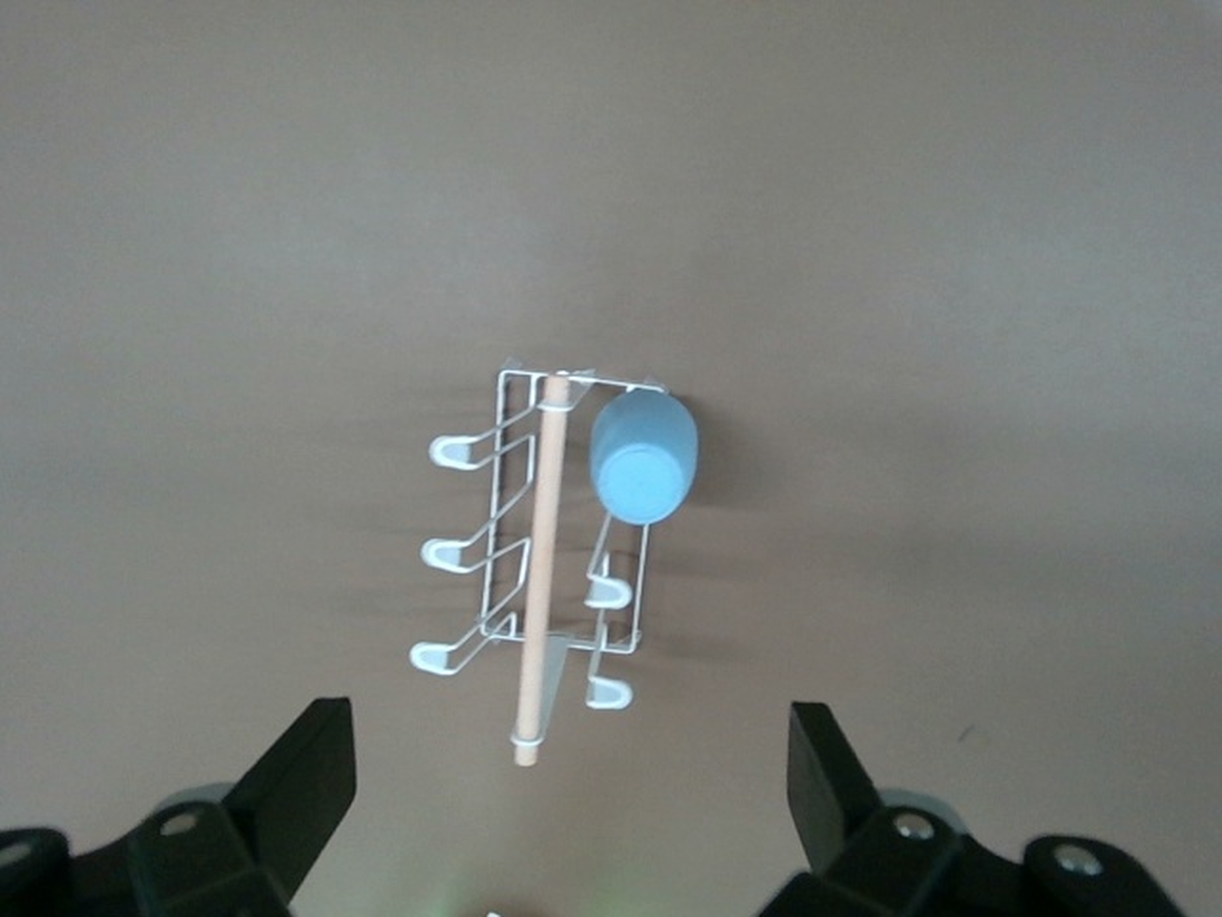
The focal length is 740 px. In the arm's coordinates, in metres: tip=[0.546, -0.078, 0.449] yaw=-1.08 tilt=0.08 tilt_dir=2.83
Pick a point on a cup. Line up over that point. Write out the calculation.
Cup: at (644, 457)
Going straight down, the gripper lands at: (628, 500)
Offset right in the picture ~ 0.011 m
Offset up in the picture ~ 0.026 m
Picture right, in the arm's axes = (cos(yaw), sin(yaw)) = (cos(-1.08), sin(-1.08)) = (0.471, -0.882)
Picture up, in the arm's axes = (-sin(yaw), cos(yaw)) = (0.882, 0.471)
Move = offset right * picture right + offset up * picture up = 0.011 * (0.471, -0.882) + 0.026 * (0.882, 0.471) = (0.028, 0.003) m
Goal = tip + move = (0.546, -0.078) + (0.028, 0.003) = (0.574, -0.075) m
Distance to move = sqrt(0.028**2 + 0.003**2) = 0.028 m
Lined up already (within 0.02 m)? 0.028 >= 0.02, so no
